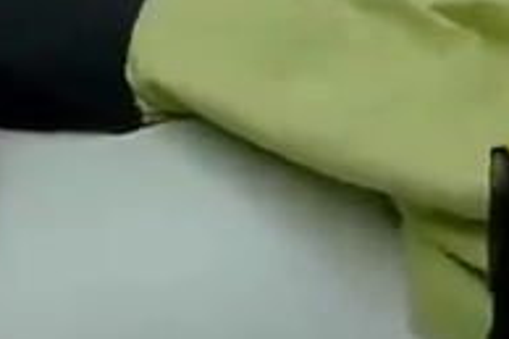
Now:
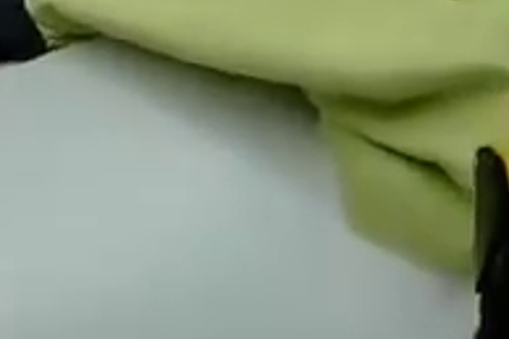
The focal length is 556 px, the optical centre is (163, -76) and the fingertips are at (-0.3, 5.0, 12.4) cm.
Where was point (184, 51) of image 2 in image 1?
[278, 144]
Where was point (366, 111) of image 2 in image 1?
[449, 226]
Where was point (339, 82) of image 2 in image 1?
[425, 194]
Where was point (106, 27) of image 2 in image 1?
[203, 109]
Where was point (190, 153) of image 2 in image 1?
[273, 248]
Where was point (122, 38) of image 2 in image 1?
[217, 122]
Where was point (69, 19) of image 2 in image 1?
[168, 95]
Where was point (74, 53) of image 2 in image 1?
[170, 132]
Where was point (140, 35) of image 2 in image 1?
[235, 121]
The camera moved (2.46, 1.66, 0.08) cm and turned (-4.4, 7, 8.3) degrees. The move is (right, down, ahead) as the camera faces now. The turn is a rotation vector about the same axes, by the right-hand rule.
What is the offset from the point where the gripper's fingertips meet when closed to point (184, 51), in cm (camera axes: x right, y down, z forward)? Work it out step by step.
Same point in image 1: (278, 144)
Lens distortion: too large to triangulate
Depth ~ 22.3 cm
Right of the camera = (x - centre x) * depth / focal length = (184 - 163) * 22.3 / 556 = 0.8 cm
Down from the camera = (y - centre y) * depth / focal length = (51 - (-76)) * 22.3 / 556 = 5.1 cm
Offset = (right, down, depth) - fingertips = (0.8, 5.1, 22.3) - (-0.3, 5.0, 12.4) = (1.1, 0.1, 9.9) cm
Would the fingertips close on that exact spot? no
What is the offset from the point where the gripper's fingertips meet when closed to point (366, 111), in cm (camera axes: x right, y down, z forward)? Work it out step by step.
Same point in image 1: (449, 226)
Lens distortion: too large to triangulate
Depth ~ 19.6 cm
Right of the camera ~ 7.8 cm
Down from the camera ~ 7.2 cm
Offset = (right, down, depth) - fingertips = (7.8, 7.2, 19.6) - (-0.3, 5.0, 12.4) = (8.1, 2.2, 7.2) cm
Would the fingertips close on that exact spot? no
